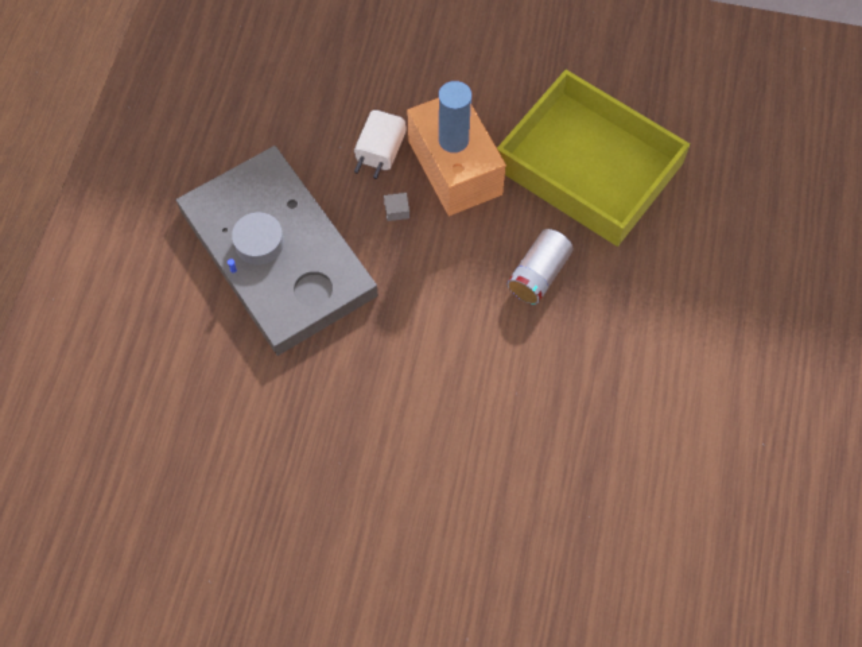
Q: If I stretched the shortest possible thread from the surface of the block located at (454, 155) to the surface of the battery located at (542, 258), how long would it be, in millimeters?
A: approximately 60 mm
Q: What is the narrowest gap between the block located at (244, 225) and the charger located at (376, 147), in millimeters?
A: approximately 48 mm
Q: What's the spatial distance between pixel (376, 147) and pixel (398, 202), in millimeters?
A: approximately 57 mm
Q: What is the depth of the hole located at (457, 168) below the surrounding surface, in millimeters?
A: approximately 4 mm
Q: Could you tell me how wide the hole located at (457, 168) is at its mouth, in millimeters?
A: approximately 11 mm
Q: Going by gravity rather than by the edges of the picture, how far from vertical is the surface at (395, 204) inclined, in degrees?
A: approximately 90 deg
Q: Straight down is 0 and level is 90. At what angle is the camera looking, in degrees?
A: approximately 25 deg
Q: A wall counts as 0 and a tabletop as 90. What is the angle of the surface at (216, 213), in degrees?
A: approximately 90 deg
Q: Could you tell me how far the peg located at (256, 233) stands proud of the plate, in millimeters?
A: approximately 17 mm
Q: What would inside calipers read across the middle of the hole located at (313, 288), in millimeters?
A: approximately 35 mm
